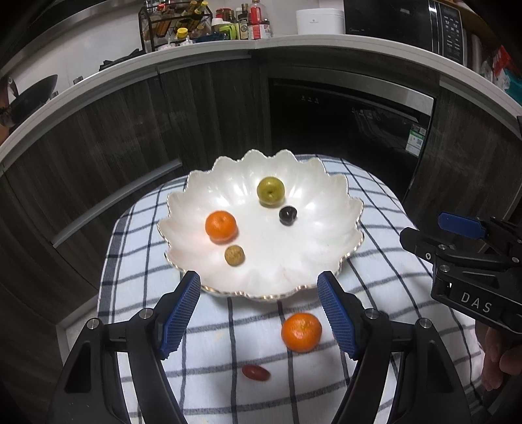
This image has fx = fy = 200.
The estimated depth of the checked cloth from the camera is 29 cm.
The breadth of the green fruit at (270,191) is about 5 cm.
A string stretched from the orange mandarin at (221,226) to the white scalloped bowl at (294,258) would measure 11 cm.
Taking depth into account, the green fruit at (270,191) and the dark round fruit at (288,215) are 5 cm apart.
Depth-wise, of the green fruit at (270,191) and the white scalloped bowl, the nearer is the white scalloped bowl.
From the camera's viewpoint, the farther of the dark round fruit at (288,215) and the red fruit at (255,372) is the dark round fruit.
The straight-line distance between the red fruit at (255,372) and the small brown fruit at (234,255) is 15 cm.
